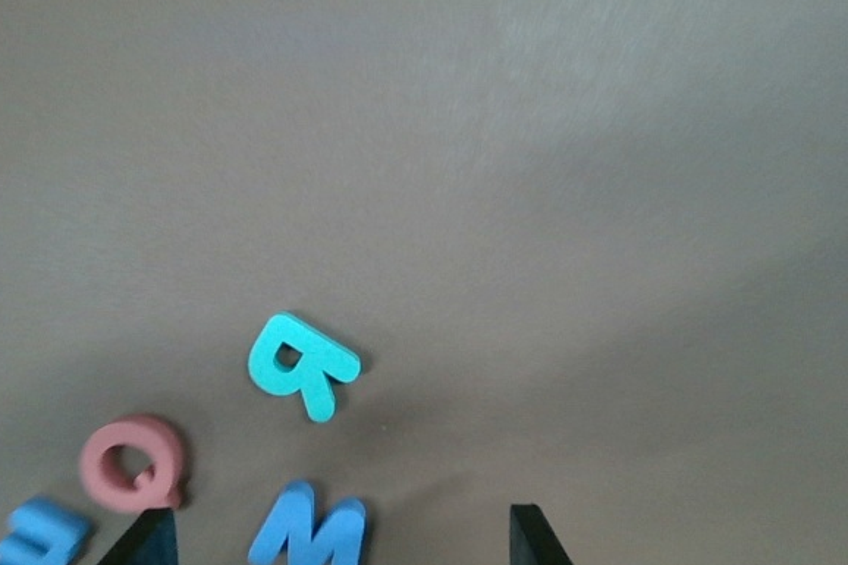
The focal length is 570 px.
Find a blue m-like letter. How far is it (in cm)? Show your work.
Pixel: (288, 524)
Edges: (265, 519), (362, 550)
Span in pixels = √((362 - 265)² + (550 - 519)²) = 102 px
Physical span ≈ 3.4 cm
Depth = focal length × physical span / span in pixels = 570 × 3.4 / 102 = 19.0 cm
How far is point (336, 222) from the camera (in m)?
0.186
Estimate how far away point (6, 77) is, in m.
0.180
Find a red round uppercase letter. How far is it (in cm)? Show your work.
Pixel: (154, 487)
Edges: (79, 464), (184, 464)
Span in pixels = 184 - 79 = 105 px
Physical span ≈ 3.4 cm
Depth = focal length × physical span / span in pixels = 570 × 3.4 / 105 = 18.5 cm
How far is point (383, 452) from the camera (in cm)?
19.7
